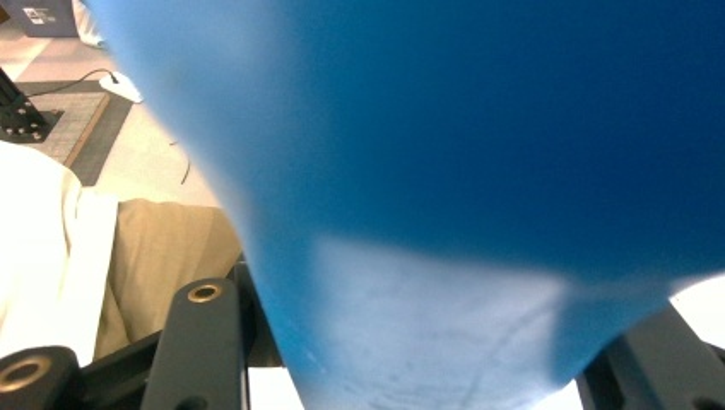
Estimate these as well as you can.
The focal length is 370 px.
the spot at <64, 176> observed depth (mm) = 360
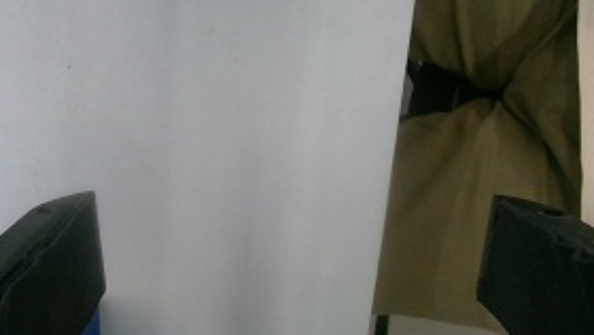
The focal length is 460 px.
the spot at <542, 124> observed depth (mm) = 315
